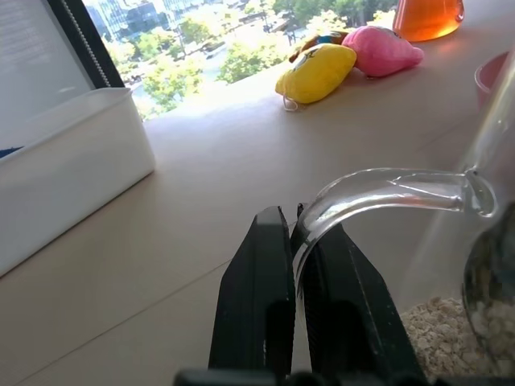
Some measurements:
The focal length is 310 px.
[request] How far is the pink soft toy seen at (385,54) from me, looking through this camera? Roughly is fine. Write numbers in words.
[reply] Fourteen inches.
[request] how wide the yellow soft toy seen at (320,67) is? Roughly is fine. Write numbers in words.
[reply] Two inches.
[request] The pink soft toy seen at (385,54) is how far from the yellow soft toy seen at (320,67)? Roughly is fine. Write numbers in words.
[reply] Three inches.
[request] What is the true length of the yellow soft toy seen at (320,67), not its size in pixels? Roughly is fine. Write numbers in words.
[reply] Three inches.
